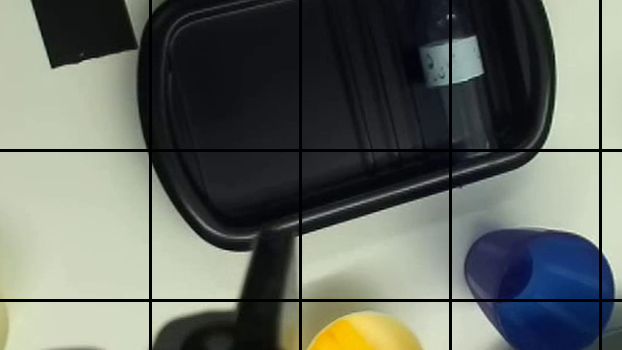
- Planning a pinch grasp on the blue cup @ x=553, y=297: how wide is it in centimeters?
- 7.7 centimetres
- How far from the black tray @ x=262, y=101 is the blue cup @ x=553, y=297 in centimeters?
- 20.8 centimetres
